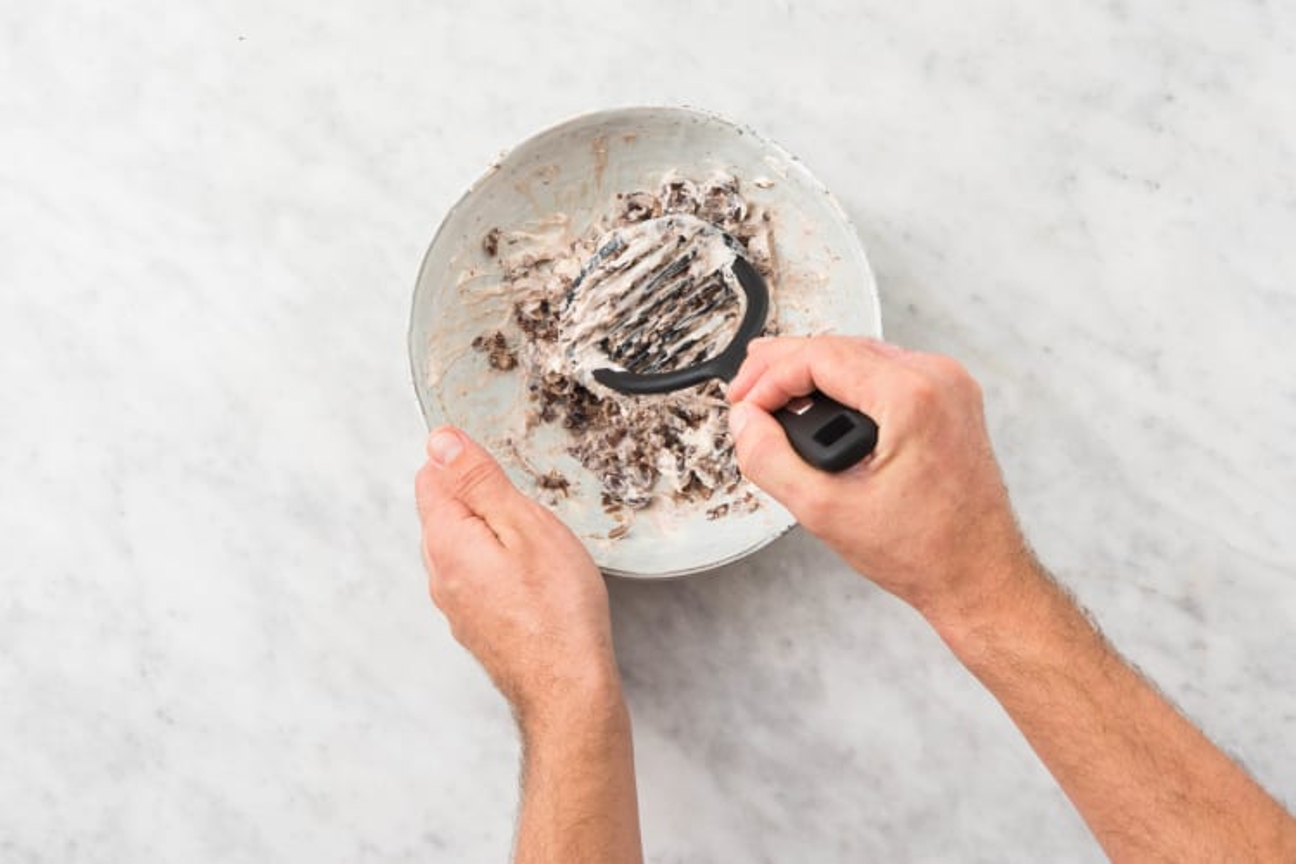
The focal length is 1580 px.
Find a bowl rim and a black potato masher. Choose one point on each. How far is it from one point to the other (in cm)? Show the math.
Bowl rim: pixel (621, 114), depth ≈ 80.2 cm
Black potato masher: pixel (678, 318), depth ≈ 82.5 cm
Difference in the image plane ≈ 10.6 cm
Depth difference = 82.5 - 80.2 = 2.3 cm
Total distance = √(difference in the image plane² + depth difference²) = √(10.6² + 2.3²) = 10.8 cm
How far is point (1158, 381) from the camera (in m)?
0.860
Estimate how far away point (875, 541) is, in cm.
71.0
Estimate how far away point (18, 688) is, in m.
0.880
